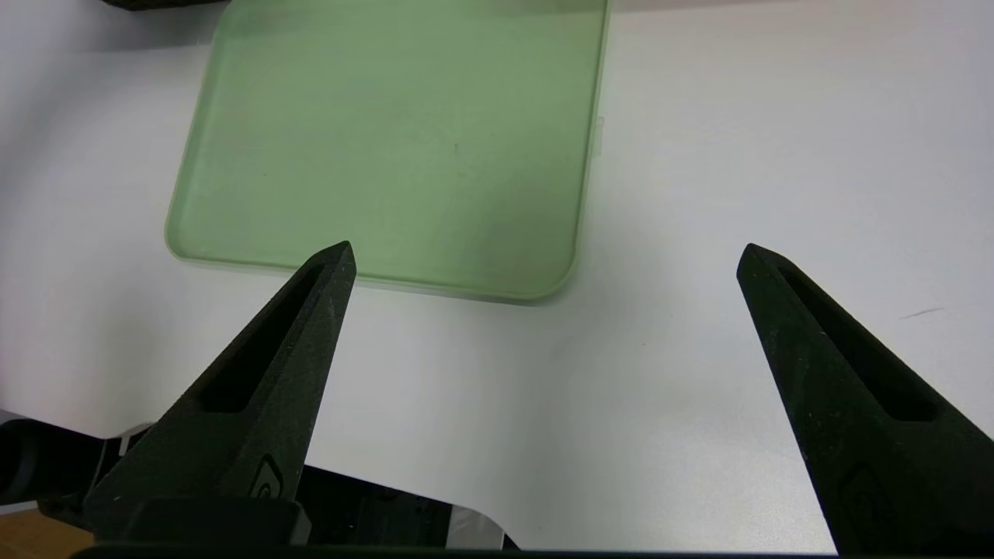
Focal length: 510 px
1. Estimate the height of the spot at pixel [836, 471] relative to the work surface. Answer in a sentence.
It's 241 mm up.
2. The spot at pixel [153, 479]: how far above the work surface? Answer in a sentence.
Its height is 289 mm.
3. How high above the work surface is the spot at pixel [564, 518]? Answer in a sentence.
Its height is 0 mm.
